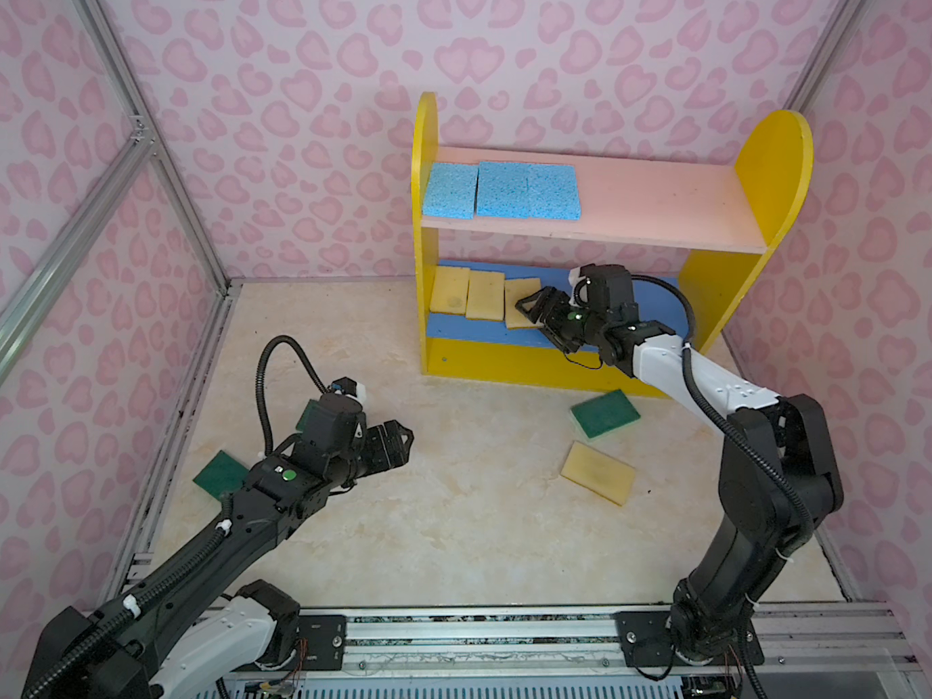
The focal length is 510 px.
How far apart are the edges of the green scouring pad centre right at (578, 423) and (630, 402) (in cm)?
11.5
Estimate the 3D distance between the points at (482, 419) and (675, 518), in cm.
37.6
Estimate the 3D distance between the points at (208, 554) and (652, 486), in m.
0.74
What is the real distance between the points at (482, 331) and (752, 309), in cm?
62.4
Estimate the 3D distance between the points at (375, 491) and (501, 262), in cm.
61.0
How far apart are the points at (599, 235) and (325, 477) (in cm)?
49.8
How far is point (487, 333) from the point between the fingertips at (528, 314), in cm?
8.4
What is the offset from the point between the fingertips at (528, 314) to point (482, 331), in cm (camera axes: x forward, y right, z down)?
2.3, -8.4, 3.3
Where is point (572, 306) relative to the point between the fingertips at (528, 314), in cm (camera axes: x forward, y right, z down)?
-9.7, 5.5, -1.1
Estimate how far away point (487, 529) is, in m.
0.86
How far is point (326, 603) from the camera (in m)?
0.80
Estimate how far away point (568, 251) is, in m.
1.22
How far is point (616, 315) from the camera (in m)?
0.73
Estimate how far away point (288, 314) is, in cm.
118.2
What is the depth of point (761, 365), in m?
1.08
